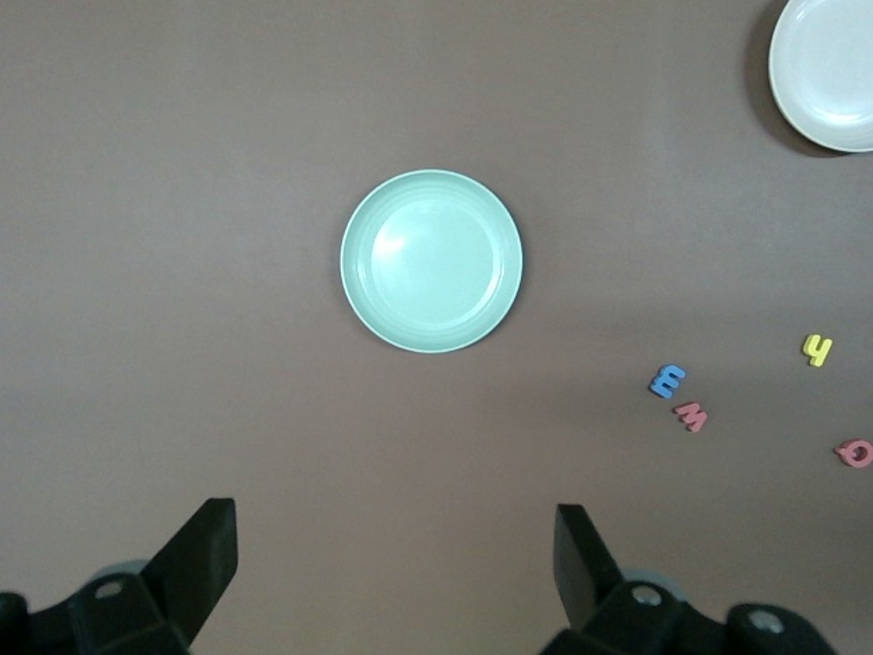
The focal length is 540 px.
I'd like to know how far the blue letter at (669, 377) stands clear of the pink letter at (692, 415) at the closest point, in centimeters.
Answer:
1.8
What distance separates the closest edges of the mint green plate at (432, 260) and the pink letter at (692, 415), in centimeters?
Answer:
23.2
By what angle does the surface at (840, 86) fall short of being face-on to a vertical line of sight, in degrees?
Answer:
0
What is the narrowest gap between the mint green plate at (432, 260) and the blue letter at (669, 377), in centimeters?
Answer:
19.1
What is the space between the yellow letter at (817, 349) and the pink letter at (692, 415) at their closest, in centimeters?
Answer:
13.1
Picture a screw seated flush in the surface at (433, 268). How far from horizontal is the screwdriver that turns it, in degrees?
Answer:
89
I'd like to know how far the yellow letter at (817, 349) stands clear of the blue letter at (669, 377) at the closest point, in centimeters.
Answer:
13.9
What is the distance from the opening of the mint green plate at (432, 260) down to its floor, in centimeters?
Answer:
1.8
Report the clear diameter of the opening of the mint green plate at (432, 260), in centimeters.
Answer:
18.8
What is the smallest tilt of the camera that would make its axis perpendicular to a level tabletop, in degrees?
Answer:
7
